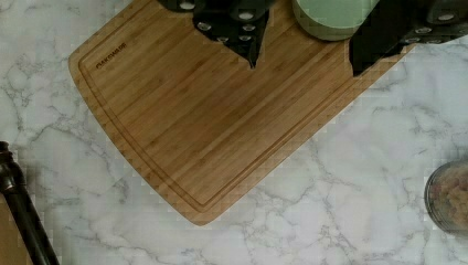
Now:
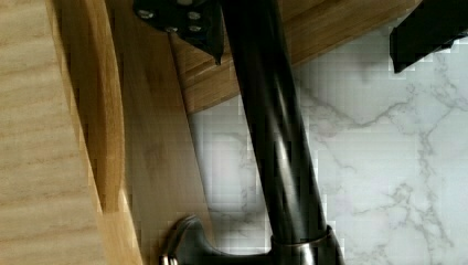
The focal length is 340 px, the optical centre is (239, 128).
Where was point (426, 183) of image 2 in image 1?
[333, 222]
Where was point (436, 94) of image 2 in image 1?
[323, 179]
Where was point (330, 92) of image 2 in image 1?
[276, 190]
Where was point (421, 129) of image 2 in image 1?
[322, 197]
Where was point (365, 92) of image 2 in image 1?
[292, 186]
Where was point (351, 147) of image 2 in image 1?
[294, 214]
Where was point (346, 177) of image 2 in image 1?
[296, 230]
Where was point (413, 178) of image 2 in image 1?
[327, 221]
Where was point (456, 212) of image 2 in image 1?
[352, 232]
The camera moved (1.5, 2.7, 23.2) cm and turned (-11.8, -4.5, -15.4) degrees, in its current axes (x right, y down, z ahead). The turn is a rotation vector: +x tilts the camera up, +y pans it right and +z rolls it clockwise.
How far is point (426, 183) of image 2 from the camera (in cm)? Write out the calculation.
Same point in image 1: (333, 222)
Lens distortion: small
Without the rotation = (333, 222) rotated by (11.8, 4.5, 15.4) degrees = (339, 176)
Disparity in x = 339 - 426 = -87 px
Pixels from centre = 339 - 239 = 100 px
Depth = (focal length * move right - pixels from centre * move ahead) / disparity = (340 * 1.5 - 100 * 23.2) / (-87) = (510 - 2320) / (-87) = -1810 / (-87) = 20.8 cm
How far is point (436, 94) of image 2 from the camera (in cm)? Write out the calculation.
Same point in image 1: (323, 179)
Lens distortion: small
Without the rotation = (323, 179) rotated by (11.8, 4.5, 15.4) degrees = (343, 134)
Disparity in x = 343 - 436 = -93 px
Pixels from centre = 343 - 239 = 104 px
Depth = (focal length * move right - pixels from centre * move ahead) / disparity = (340 * 1.5 - 104 * 23.2) / (-93) = (510 - 2412.8) / (-93) = -1902.8 / (-93) = 20.5 cm
